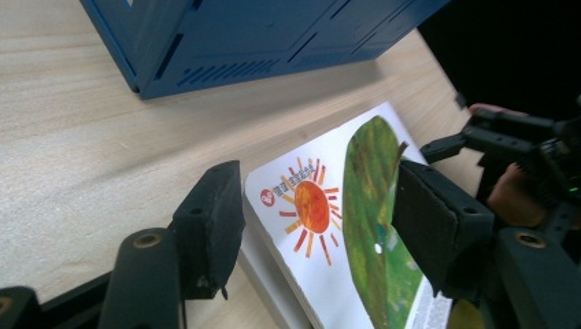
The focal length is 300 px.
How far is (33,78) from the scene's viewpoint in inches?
4.04

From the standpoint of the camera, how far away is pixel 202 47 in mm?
111

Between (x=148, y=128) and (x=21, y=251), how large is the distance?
0.06 m

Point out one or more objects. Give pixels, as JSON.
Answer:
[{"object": "sun", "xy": [311, 206]}]

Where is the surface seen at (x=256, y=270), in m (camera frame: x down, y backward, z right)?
(0.043, -0.120, -0.014)

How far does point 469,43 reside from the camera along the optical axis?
561 mm

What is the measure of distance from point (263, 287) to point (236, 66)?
0.331ft

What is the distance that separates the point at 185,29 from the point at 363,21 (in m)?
0.13

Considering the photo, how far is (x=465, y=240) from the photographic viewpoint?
6.8 centimetres

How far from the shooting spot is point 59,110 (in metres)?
0.10

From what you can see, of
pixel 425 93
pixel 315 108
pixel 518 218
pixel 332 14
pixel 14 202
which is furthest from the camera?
pixel 425 93

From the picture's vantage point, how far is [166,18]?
0.307ft

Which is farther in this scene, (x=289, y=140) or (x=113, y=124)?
(x=289, y=140)

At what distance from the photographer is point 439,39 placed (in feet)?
1.92

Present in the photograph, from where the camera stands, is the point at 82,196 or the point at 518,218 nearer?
the point at 82,196

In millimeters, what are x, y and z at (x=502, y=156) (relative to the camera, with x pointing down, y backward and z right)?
(-6, -234, 168)

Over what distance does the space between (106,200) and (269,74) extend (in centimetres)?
11.4

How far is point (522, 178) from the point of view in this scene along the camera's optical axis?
0.23 m
